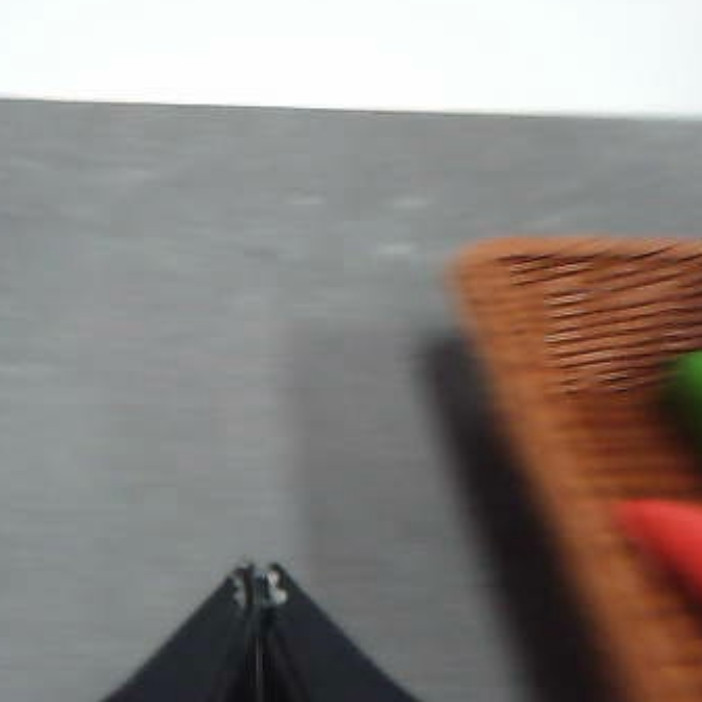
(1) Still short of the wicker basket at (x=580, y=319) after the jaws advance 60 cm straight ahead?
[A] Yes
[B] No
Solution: [B]
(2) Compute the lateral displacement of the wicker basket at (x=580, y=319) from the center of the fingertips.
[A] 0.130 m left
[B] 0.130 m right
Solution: [B]
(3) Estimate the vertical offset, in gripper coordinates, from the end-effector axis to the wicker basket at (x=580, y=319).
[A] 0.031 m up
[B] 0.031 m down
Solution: [B]
